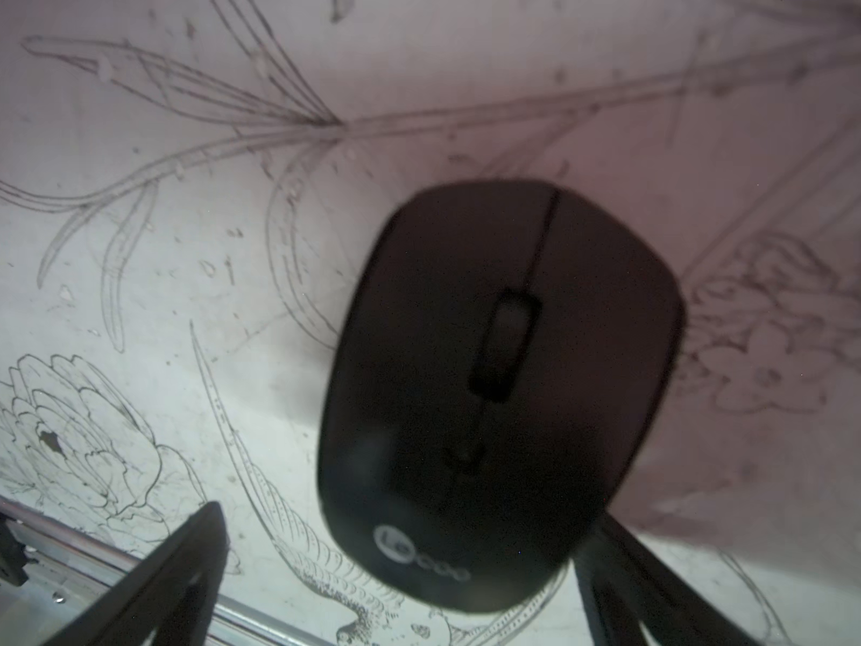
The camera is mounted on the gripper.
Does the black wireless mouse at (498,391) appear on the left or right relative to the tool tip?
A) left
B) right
B)
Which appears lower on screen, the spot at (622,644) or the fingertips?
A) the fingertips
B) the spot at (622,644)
B)
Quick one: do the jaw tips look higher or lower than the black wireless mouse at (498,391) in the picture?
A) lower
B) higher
A)
